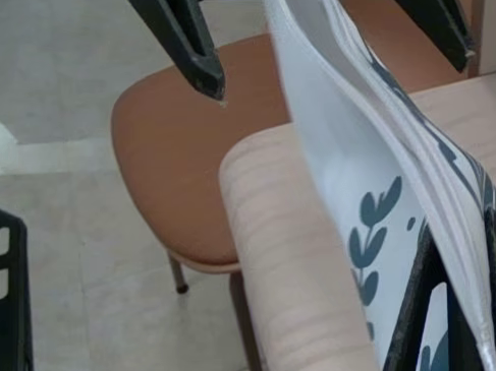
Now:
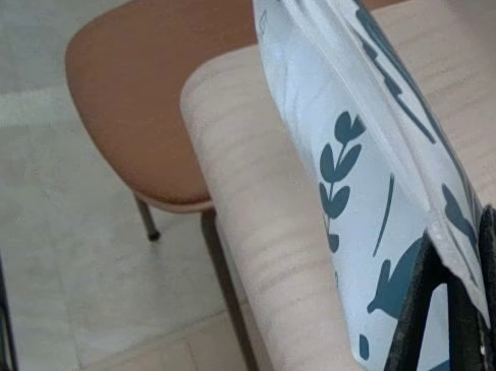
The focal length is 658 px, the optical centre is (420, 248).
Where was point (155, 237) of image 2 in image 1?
[183, 290]
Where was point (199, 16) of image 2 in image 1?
[243, 81]
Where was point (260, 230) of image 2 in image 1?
[289, 311]
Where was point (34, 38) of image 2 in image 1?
[84, 90]
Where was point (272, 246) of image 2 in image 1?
[300, 329]
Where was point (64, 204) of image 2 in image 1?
[98, 252]
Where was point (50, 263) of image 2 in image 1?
[78, 310]
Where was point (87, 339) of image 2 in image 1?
out of view
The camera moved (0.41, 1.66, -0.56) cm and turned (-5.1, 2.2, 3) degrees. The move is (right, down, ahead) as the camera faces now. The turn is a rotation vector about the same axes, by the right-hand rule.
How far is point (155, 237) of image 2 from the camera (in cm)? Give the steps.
Match in image 1: (183, 290)
Lens distortion: small
Corrected for the turn = (183, 290) rotated by (5.1, -2.2, -3) degrees = (156, 245)
Parallax in y = 245 − 237 = 8 px, too small to triangulate
Depth by eye ≈ 137.3 cm
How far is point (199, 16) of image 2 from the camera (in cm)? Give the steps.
Match in image 1: (243, 81)
Lens distortion: small
Corrected for the turn = (243, 81) rotated by (5.1, -2.2, -3) degrees = (200, 25)
Parallax in y = 25 − 16 = 9 px, too small to triangulate
Depth by eye ≈ 95.5 cm
